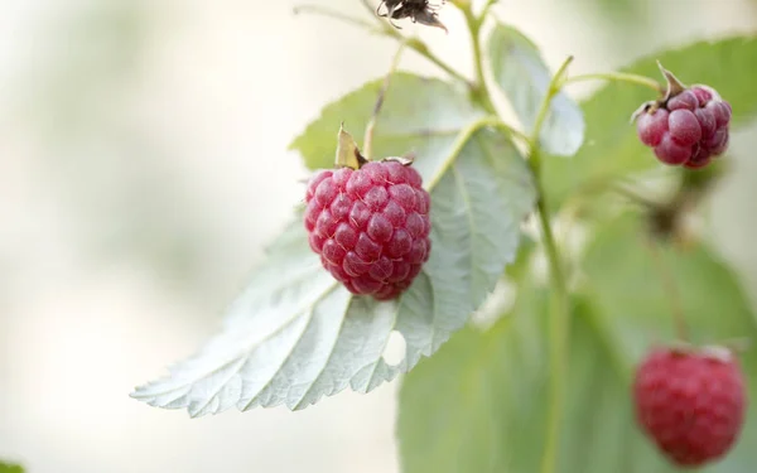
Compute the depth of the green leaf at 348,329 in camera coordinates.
201 millimeters
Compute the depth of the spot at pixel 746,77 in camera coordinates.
239 millimeters
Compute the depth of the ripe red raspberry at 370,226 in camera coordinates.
189 millimeters
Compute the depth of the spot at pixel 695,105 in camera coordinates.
190 millimeters
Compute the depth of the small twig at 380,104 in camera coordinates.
208 millimeters
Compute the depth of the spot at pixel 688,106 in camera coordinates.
190 millimeters
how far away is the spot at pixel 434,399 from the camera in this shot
266 millimeters
